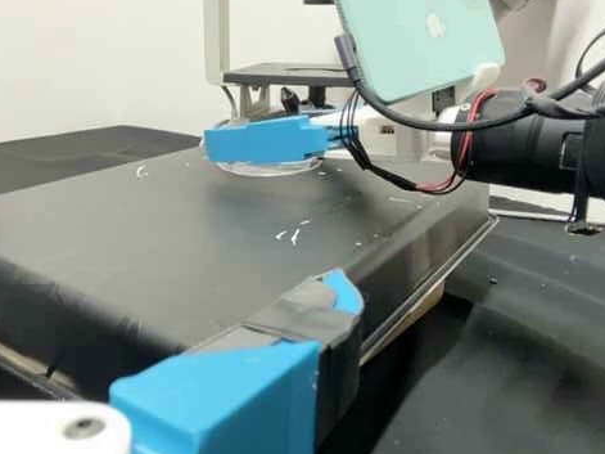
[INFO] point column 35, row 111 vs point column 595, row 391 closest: point column 595, row 391
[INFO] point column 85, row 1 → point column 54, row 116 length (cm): 21.1
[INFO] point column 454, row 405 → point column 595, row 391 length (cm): 9.2
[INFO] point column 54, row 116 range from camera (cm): 103.0
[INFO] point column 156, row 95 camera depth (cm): 102.9
